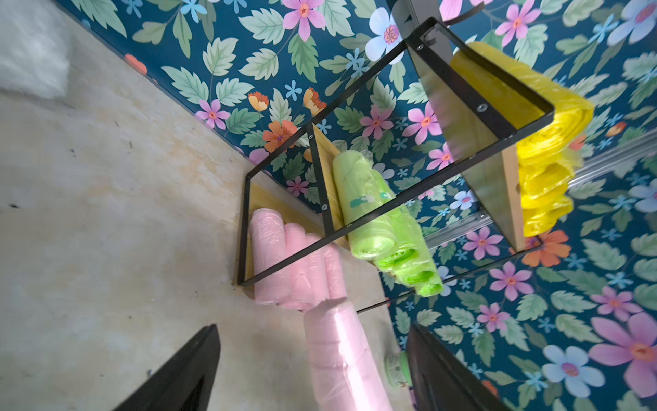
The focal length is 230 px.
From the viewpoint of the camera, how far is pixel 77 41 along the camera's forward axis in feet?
1.007

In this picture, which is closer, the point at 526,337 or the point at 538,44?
the point at 538,44

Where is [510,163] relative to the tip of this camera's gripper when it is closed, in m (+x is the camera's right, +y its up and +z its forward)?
(0.172, 0.087, 0.109)

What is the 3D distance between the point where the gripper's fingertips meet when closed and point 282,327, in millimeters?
302

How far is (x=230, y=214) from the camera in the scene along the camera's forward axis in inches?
15.14

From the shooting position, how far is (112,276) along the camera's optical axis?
22.5cm

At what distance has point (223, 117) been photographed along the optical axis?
1.525ft

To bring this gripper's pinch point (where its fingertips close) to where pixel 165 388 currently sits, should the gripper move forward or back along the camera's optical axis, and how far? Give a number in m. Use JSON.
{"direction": "back", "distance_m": 0.033}

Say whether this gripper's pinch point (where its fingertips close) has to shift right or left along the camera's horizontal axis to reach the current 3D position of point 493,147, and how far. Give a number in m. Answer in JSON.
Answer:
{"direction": "right", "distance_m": 0.142}

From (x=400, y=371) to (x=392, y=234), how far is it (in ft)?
1.452

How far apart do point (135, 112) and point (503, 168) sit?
45.8cm

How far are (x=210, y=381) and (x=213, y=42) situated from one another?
45.5 cm

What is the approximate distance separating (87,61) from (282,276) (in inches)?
14.81

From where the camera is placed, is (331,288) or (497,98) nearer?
(497,98)

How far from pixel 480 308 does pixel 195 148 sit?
0.812 m

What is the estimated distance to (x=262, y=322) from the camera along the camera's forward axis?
0.340 meters

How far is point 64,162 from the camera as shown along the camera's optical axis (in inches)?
9.29

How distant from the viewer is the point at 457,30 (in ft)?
1.289

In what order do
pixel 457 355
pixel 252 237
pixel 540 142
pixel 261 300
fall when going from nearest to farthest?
1. pixel 540 142
2. pixel 261 300
3. pixel 252 237
4. pixel 457 355

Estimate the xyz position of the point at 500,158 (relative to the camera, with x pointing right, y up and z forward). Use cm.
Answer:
(16.4, 4.1, 20.5)

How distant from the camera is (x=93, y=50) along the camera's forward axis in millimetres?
318

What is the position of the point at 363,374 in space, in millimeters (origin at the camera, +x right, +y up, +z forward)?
(41, -140, 204)

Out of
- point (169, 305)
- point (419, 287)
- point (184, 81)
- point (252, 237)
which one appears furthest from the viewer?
point (184, 81)

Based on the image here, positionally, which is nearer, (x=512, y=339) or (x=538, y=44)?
(x=538, y=44)

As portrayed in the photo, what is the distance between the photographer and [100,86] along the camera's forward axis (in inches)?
11.96

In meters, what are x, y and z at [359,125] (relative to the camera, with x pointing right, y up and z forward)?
(0.093, 0.171, 0.509)

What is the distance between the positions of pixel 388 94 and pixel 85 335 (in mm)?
538
